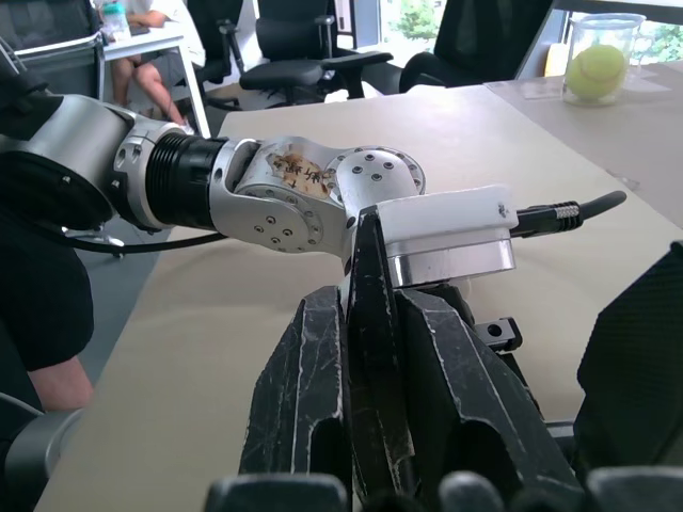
Question: Pick the farther one: the point at (585, 419) or the point at (258, 207).
Answer: The point at (258, 207)

Question: Pick the farther one: the point at (12, 203) or the point at (557, 207).
Answer: The point at (12, 203)

Question: Pick the farther one: the point at (618, 89) or the point at (464, 330).
Answer: The point at (618, 89)

